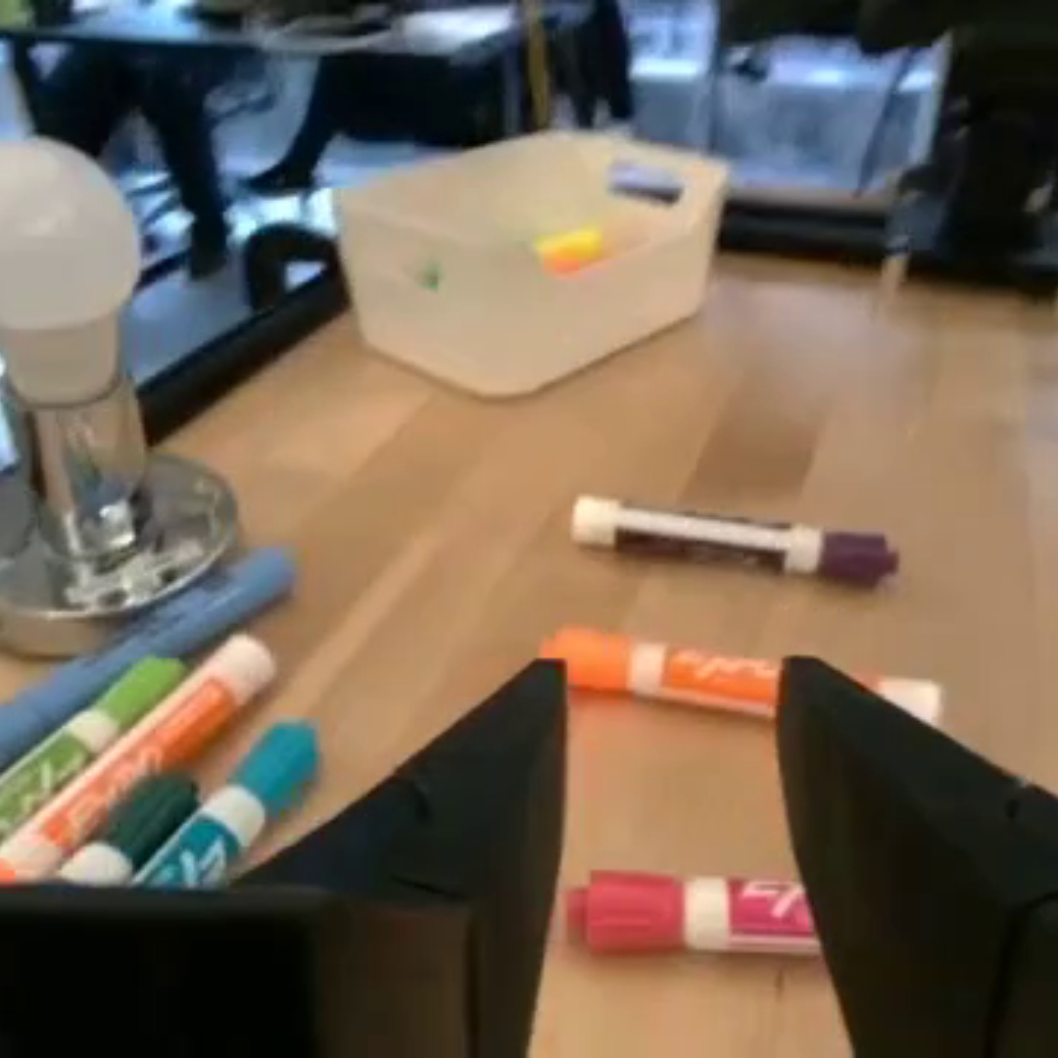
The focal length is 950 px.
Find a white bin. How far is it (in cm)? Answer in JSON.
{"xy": [501, 324], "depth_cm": 44.8}
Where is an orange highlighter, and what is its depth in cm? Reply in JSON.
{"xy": [618, 662], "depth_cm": 30.2}
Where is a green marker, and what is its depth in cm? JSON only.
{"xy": [10, 797], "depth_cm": 25.5}
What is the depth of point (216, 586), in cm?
32.9
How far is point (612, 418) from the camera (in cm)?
45.9
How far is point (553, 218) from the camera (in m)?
0.611
